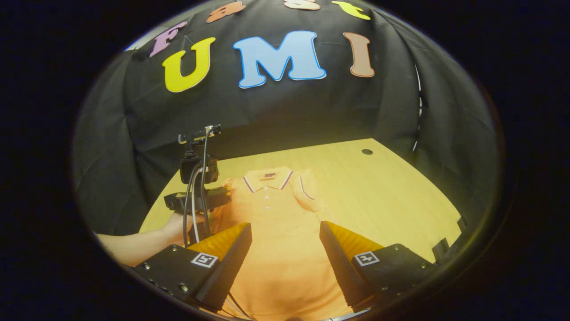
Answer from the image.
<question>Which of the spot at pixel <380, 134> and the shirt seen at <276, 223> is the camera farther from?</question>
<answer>the spot at pixel <380, 134></answer>
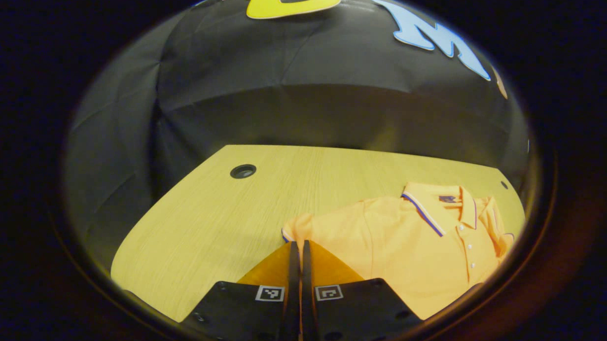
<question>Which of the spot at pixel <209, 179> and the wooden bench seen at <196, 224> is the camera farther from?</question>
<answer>the spot at pixel <209, 179></answer>
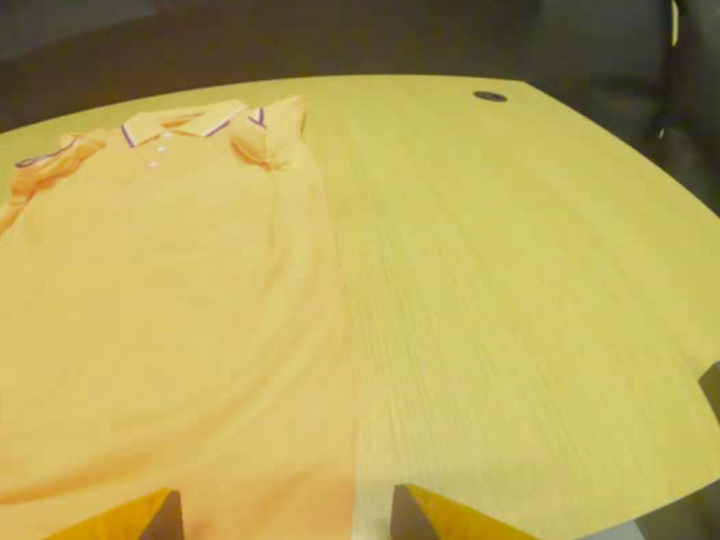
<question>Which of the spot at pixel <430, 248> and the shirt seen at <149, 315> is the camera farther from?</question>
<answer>the spot at pixel <430, 248></answer>
